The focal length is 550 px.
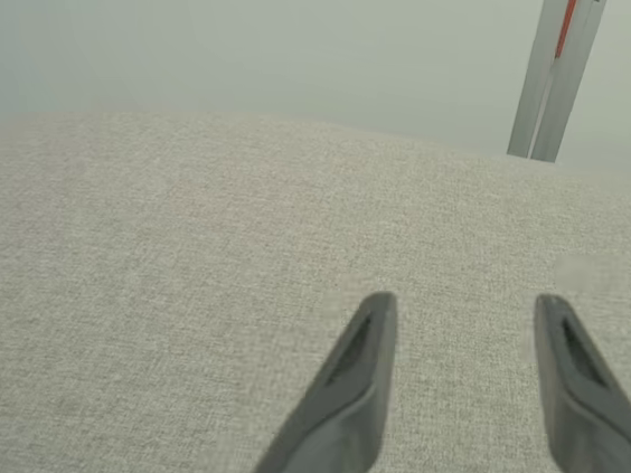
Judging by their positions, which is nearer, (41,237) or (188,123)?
(41,237)

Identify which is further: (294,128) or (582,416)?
(294,128)

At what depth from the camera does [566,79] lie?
2.323 ft

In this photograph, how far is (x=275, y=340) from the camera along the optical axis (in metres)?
0.246

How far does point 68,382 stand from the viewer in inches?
9.03

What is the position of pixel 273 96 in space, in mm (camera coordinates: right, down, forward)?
(-53, -198, 815)

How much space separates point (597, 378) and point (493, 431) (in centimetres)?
13.7

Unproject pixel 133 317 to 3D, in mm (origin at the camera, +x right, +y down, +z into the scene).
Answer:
(-77, 35, 260)

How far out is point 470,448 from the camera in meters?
0.196

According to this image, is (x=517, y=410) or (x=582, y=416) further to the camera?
(x=517, y=410)

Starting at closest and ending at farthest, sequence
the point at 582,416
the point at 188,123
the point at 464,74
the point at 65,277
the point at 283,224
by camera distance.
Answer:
the point at 582,416 < the point at 65,277 < the point at 283,224 < the point at 188,123 < the point at 464,74

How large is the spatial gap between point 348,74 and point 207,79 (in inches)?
7.78

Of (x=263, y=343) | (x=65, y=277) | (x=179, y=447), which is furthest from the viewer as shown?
(x=65, y=277)

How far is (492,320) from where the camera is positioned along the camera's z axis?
10.04 inches

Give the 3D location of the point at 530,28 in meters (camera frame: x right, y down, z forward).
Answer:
(0.280, -0.277, 0.687)

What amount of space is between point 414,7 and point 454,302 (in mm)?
556

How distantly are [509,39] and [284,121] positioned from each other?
0.392 metres

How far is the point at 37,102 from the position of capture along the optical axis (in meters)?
0.896

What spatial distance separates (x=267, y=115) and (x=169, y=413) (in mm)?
321

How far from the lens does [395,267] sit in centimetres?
28.9

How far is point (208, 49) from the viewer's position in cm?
80.1

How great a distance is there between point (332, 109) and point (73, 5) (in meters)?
0.355

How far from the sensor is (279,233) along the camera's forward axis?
1.033ft
